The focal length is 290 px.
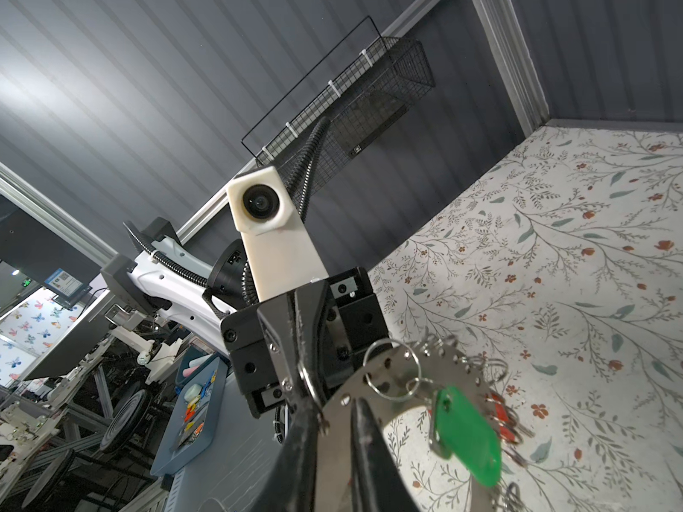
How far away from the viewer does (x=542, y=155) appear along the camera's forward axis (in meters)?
0.627

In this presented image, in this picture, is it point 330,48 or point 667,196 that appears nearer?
point 667,196

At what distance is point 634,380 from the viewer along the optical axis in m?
0.313

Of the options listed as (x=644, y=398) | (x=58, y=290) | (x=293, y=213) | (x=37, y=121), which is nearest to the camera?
(x=293, y=213)

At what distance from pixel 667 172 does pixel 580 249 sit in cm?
15.9

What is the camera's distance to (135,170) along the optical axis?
63.6cm

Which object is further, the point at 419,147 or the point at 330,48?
the point at 419,147

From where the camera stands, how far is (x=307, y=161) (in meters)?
0.222

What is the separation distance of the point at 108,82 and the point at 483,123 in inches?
33.77

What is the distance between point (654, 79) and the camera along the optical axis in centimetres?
48.5

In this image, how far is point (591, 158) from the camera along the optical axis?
21.10 inches

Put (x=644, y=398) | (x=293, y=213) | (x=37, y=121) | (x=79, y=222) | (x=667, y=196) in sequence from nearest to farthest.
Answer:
(x=293, y=213)
(x=644, y=398)
(x=667, y=196)
(x=37, y=121)
(x=79, y=222)

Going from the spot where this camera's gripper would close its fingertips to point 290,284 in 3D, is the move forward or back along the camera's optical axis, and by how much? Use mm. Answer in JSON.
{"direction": "forward", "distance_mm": 95}

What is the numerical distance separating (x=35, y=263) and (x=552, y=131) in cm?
130.7

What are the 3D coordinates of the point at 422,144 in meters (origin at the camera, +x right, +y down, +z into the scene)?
(0.207, -0.270, 0.735)

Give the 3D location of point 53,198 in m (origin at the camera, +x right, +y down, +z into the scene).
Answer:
(-0.650, -0.123, 0.628)

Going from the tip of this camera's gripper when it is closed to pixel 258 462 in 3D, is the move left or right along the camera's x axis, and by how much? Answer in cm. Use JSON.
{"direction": "left", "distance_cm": 16.1}

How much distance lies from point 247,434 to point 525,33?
1.037m

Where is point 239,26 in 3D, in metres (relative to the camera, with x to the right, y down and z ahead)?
(-0.206, -0.436, 0.567)

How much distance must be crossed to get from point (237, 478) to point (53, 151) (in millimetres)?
749

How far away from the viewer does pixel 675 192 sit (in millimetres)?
407

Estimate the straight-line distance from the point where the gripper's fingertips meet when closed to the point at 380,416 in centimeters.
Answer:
2.2

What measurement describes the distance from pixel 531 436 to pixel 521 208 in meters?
0.387

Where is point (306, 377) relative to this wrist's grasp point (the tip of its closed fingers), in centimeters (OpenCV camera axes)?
(-1.0, -0.6, 1.1)

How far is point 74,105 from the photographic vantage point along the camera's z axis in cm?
57.0

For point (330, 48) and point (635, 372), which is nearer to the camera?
point (635, 372)

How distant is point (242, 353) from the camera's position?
0.178 m
